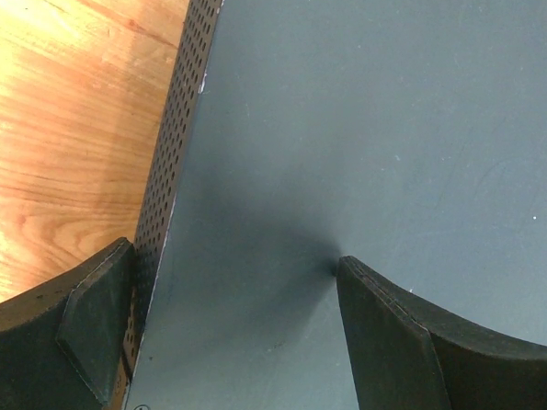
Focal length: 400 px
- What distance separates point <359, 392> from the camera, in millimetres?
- Depth: 122 mm.
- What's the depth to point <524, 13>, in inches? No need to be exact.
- Somewhere near 7 in.
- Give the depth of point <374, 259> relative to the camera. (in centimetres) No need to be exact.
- It's 16 cm away.
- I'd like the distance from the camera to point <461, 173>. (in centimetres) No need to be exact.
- 18 cm, roughly.
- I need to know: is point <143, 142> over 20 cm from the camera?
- No
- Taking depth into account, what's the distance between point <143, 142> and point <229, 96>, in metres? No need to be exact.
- About 0.05 m.
